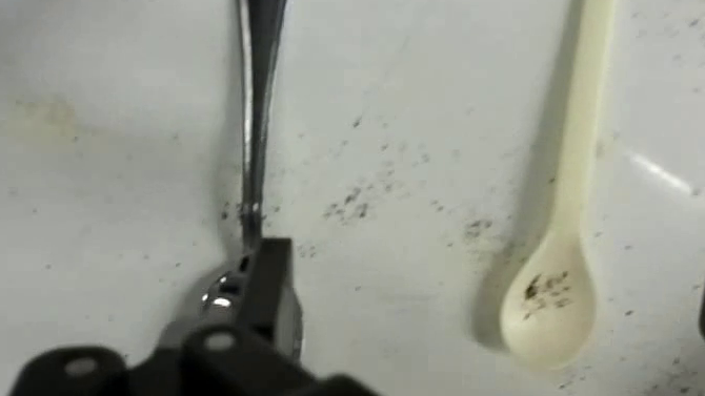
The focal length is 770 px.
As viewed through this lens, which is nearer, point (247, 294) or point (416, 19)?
point (247, 294)

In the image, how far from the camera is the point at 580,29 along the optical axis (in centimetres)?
25.4

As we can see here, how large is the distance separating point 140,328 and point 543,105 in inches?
6.93

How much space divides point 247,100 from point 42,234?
0.097m

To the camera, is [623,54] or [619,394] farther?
[619,394]

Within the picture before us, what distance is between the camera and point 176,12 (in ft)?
0.847

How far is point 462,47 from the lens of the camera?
260 mm

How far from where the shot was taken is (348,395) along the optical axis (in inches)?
3.77

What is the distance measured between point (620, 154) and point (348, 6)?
4.26 inches

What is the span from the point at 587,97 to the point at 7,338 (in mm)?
240

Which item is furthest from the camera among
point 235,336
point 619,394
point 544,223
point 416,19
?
point 619,394

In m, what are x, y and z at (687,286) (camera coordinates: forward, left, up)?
(0.290, -0.126, -0.033)

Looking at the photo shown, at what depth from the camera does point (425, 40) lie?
25.9 centimetres

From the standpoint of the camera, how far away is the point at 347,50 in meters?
0.261

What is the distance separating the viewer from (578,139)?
0.867ft

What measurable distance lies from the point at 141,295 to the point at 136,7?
11.1cm

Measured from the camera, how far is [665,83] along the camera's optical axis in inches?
10.31

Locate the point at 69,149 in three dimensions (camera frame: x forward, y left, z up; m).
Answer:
(0.278, 0.102, 0.017)

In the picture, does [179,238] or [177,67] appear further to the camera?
[179,238]

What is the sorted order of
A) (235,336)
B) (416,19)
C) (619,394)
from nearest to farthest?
(235,336) < (416,19) < (619,394)

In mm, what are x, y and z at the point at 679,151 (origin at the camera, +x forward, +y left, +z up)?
(271, -114, 16)

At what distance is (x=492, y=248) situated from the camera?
0.287 metres

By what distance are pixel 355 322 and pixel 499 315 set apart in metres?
0.056
